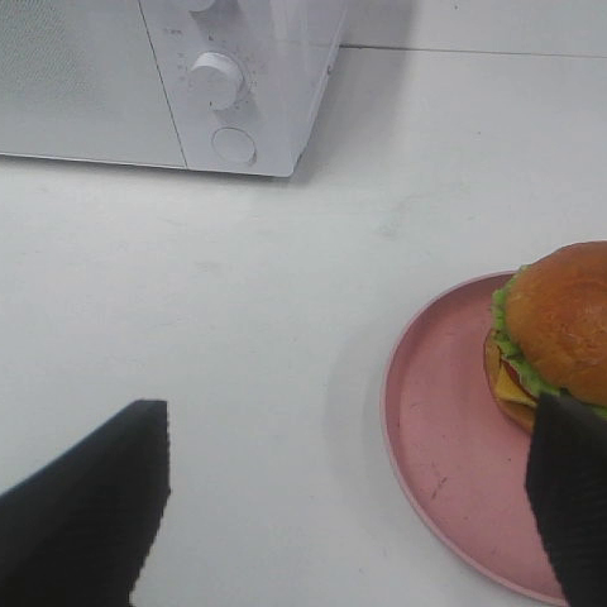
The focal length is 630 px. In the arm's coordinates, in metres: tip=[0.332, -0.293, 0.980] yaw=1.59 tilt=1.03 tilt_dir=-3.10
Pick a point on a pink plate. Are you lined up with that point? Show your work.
Pink plate: at (444, 436)
Where the gripper would land if lowered vertically: below the image
Error right in the image ~ 0.054 m
Error up in the image ~ 0.111 m
Image right, in the arm's axes = (cos(yaw), sin(yaw)) = (cos(1.59), sin(1.59)) = (-0.019, 1.000)
Image up, in the arm's axes = (-sin(yaw), cos(yaw)) = (-1.000, -0.019)
Move = error right * image right + error up * image up = 0.054 * (-0.019, 1.000) + 0.111 * (-1.000, -0.019) = (-0.112, 0.052) m
Target = tip + move = (0.332, -0.293) + (-0.112, 0.052) = (0.220, -0.241) m
Distance to move = sqrt((-0.112)**2 + 0.052**2) = 0.123 m
Lined up (within 0.02 m)? 0.123 >= 0.02, so no
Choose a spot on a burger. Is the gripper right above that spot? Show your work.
Burger: at (605, 324)
Where the gripper would land if lowered vertically: below the image
Error right in the image ~ 0.129 m
Error up in the image ~ 0.130 m
Image right, in the arm's axes = (cos(yaw), sin(yaw)) = (cos(1.59), sin(1.59)) = (-0.019, 1.000)
Image up, in the arm's axes = (-sin(yaw), cos(yaw)) = (-1.000, -0.019)
Move = error right * image right + error up * image up = 0.129 * (-0.019, 1.000) + 0.130 * (-1.000, -0.019) = (-0.132, 0.127) m
Target = tip + move = (0.332, -0.293) + (-0.132, 0.127) = (0.200, -0.166) m
Distance to move = sqrt((-0.132)**2 + 0.127**2) = 0.183 m
Lined up (within 0.02 m)? 0.183 >= 0.02, so no
